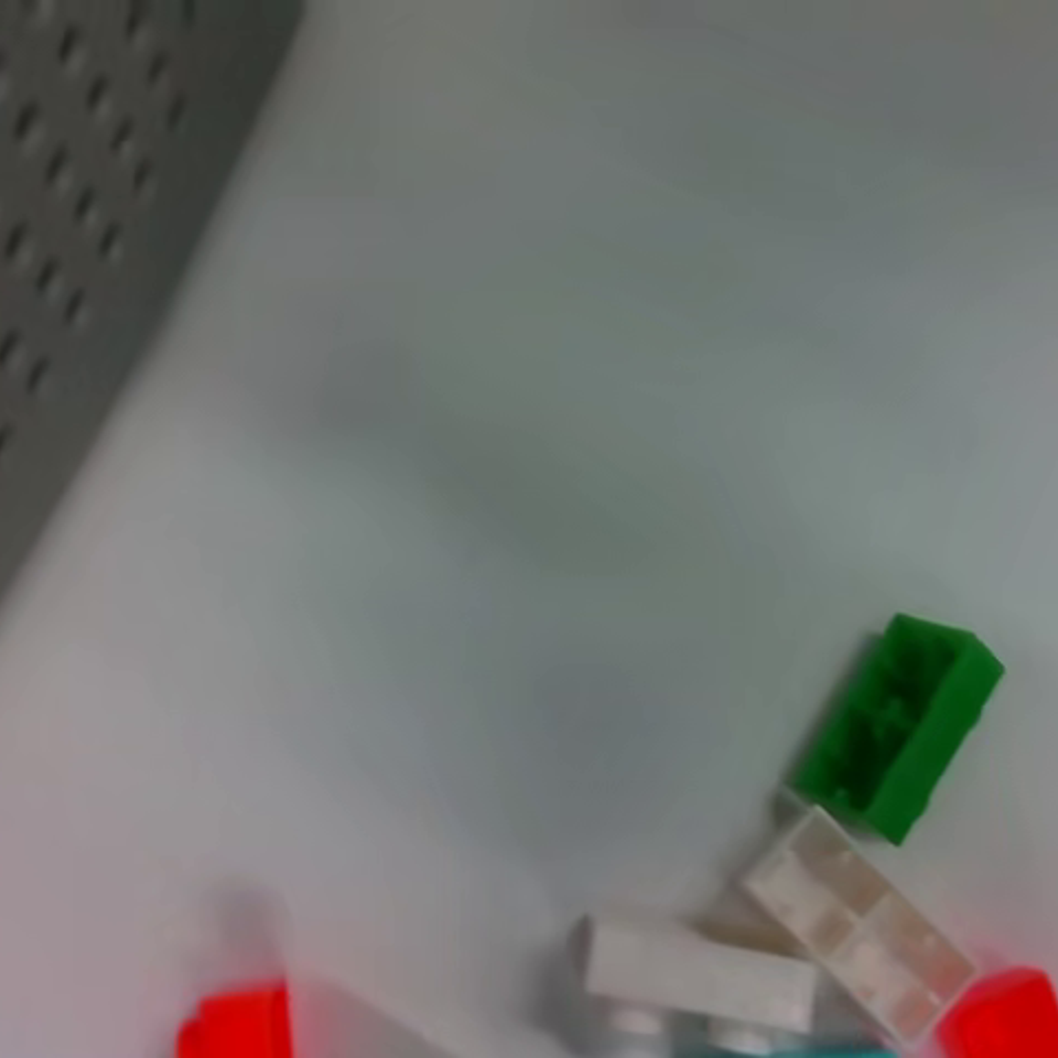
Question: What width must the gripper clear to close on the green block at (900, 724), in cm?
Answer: Maybe 2.0 cm.

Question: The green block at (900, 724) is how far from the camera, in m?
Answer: Close to 0.195 m.

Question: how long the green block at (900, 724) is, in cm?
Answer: Looks like 3.2 cm.

